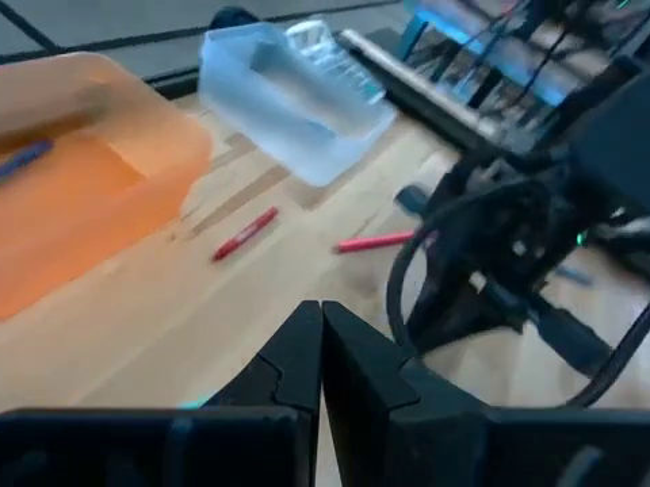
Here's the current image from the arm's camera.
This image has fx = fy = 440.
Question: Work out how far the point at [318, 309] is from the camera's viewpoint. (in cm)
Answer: About 9.9 cm.

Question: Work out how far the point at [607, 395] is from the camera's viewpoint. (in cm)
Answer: It's about 41.0 cm away.

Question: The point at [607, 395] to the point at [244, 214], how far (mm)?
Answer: I get 360 mm.

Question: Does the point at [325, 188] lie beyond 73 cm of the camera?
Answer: no

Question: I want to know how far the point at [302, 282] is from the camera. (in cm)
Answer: 33.6 cm, roughly.

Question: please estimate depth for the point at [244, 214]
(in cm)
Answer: About 35.8 cm from the camera.

